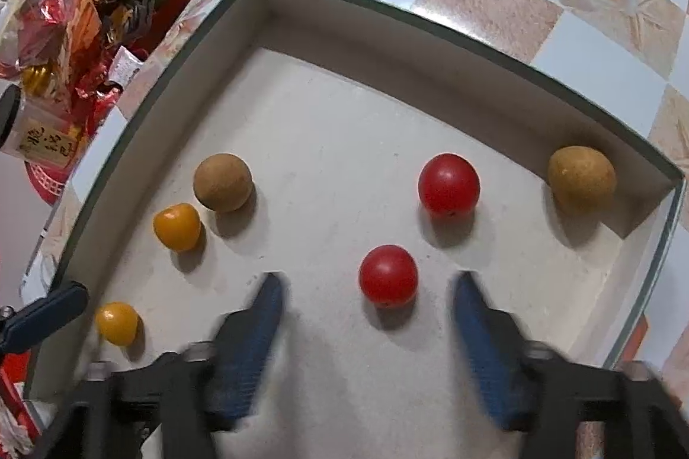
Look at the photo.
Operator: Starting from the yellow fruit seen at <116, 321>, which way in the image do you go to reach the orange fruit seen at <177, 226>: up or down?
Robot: Up
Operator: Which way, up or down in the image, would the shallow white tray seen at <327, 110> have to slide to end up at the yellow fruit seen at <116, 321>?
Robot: Down
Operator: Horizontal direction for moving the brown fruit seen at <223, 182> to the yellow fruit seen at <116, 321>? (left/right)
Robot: Left
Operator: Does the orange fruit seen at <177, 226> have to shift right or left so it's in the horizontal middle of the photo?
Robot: Right
